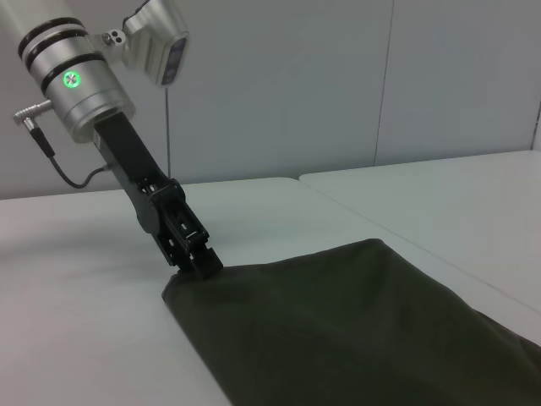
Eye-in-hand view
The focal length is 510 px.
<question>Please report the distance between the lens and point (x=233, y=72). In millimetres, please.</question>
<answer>Approx. 789 mm</answer>
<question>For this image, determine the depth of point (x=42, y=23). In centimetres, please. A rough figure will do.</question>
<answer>Approx. 43 cm</answer>
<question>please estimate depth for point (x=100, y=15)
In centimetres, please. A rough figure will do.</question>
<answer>Approx. 68 cm</answer>
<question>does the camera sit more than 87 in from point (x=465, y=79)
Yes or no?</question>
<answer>No</answer>
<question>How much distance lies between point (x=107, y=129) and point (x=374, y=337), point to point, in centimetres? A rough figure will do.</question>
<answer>Approx. 28 cm</answer>
